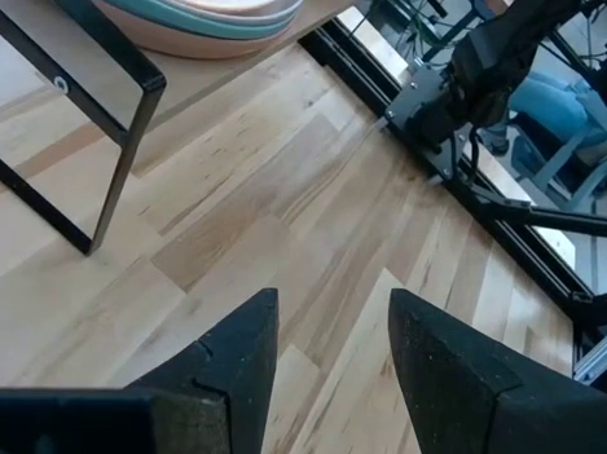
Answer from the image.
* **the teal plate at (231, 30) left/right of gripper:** Left
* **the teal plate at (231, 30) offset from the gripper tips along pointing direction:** 12.7 centimetres
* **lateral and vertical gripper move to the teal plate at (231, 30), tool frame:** Left 4.5 centimetres, up 8.0 centimetres
